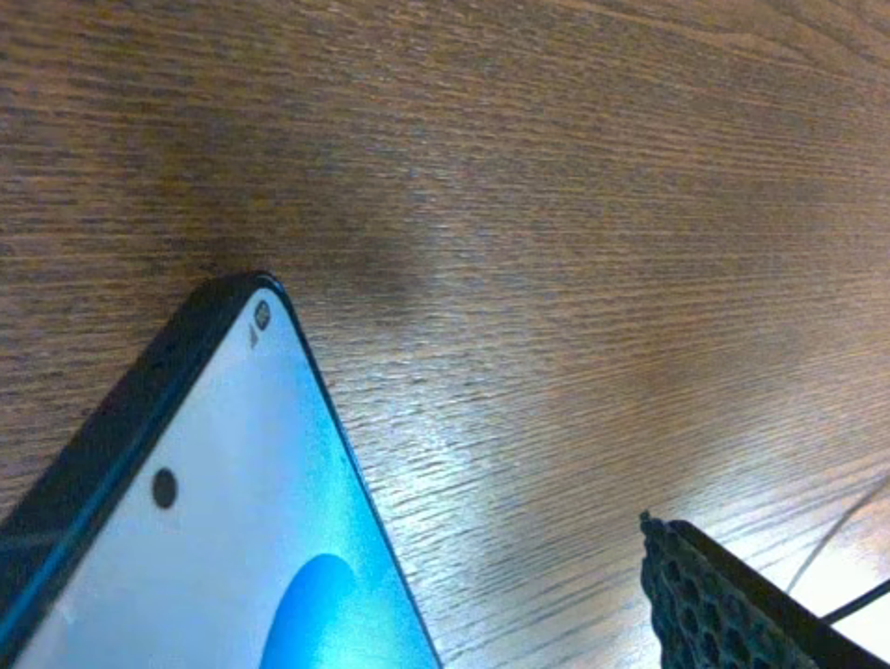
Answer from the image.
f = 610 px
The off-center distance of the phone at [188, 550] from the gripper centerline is 0.026 m left.
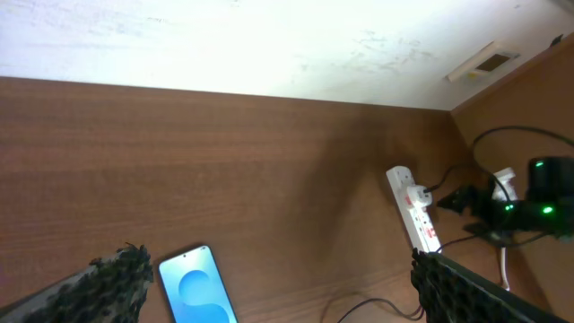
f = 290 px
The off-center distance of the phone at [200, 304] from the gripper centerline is 0.117 m left.
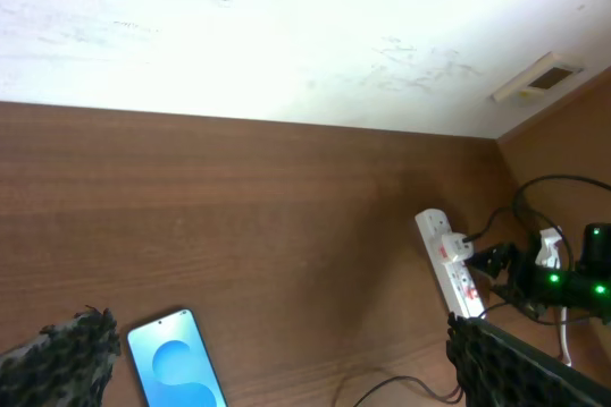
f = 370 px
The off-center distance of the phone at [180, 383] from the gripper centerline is 0.117 m left.
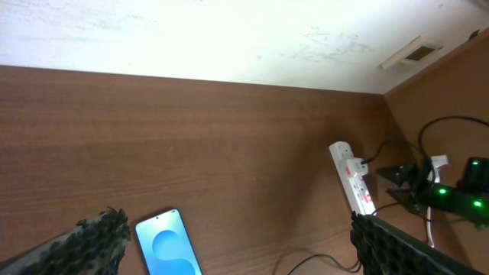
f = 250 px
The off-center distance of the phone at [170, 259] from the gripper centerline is 0.117 m left.
